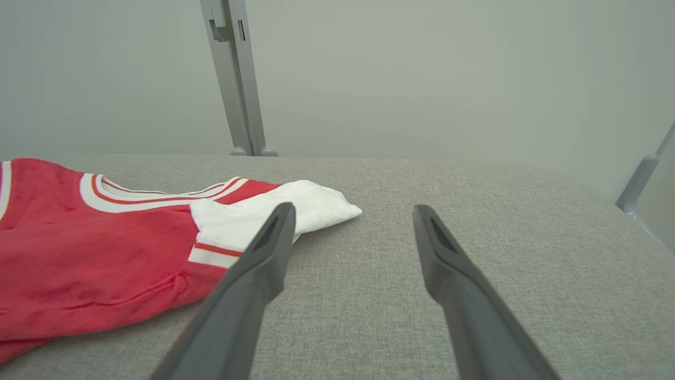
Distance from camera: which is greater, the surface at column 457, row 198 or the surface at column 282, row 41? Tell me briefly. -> It's the surface at column 282, row 41.
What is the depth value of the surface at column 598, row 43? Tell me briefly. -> Depth: 545 millimetres.
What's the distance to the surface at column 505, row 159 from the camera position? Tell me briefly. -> Estimated at 690 millimetres.
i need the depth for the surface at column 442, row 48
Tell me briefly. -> Looks like 564 millimetres.
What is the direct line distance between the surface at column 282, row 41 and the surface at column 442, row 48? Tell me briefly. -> Estimated: 306 millimetres.
